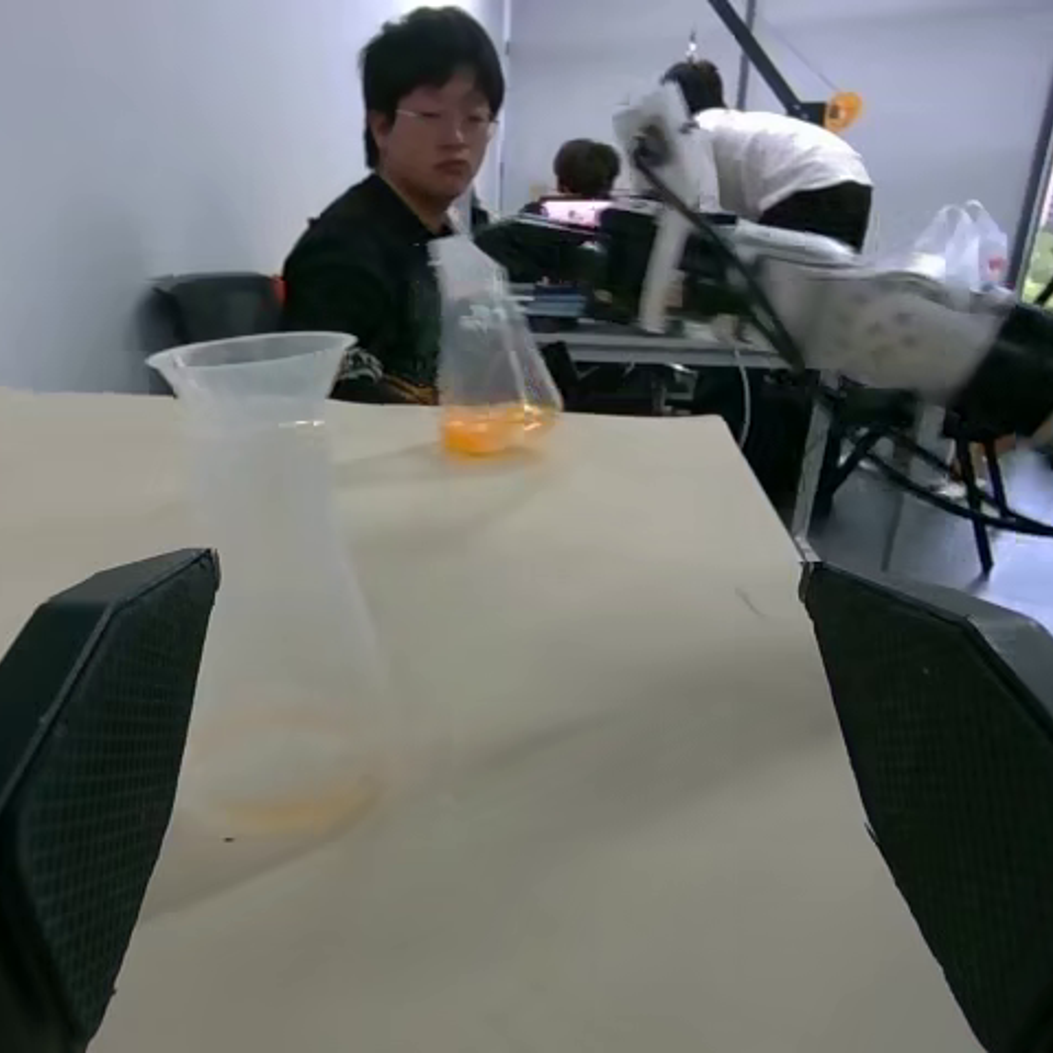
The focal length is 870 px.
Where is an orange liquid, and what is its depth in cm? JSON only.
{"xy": [477, 428], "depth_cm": 62.8}
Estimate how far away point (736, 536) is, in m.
0.46
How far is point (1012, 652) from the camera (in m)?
0.07
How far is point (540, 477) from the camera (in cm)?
58.5
